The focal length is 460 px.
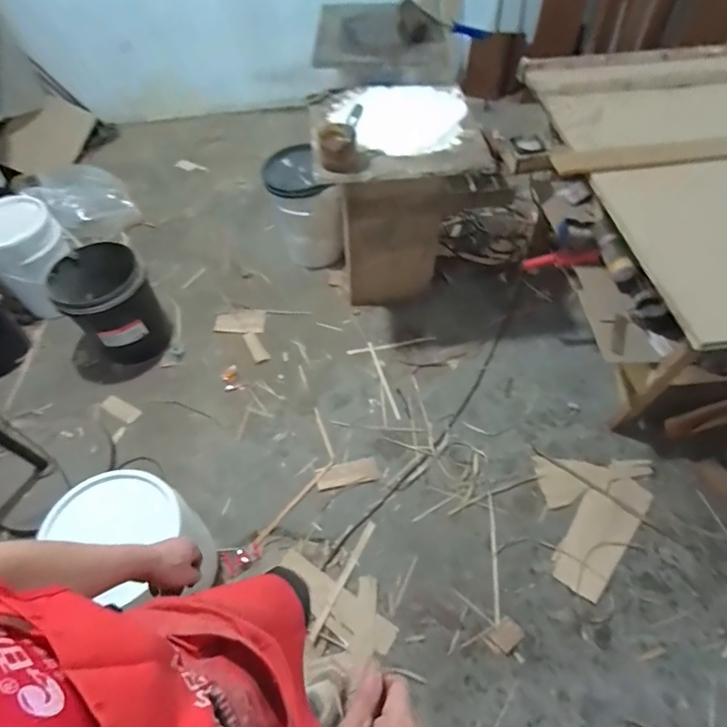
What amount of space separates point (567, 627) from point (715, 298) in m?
1.05

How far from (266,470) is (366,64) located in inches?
62.84

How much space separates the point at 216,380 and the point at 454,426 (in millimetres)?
976

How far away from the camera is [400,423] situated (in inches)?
68.61

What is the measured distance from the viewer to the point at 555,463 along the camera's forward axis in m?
1.62

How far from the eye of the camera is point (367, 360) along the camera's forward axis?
1.95 meters

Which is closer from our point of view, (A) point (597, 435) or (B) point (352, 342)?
(A) point (597, 435)

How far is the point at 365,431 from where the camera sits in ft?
5.69

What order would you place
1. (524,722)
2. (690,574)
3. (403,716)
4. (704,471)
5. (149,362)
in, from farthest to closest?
(149,362)
(704,471)
(690,574)
(524,722)
(403,716)

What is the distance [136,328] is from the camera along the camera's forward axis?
1907 mm

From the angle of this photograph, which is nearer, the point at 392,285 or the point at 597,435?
the point at 597,435

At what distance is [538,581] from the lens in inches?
54.87

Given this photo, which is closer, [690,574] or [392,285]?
[690,574]

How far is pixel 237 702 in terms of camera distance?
435mm

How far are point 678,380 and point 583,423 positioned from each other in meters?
0.35

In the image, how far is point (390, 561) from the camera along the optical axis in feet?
4.79

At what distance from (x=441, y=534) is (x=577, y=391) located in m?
0.76

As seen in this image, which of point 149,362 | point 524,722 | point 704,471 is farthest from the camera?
point 149,362

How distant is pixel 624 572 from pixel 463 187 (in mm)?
1411

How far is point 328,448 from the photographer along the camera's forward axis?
1.69 metres

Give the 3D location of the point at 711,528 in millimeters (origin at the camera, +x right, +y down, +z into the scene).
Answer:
(1126, 536, 1467)

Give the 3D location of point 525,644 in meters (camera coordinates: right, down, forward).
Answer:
(0.457, 0.797, 1.281)

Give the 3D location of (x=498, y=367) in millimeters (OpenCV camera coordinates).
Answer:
(558, 17, 1881)
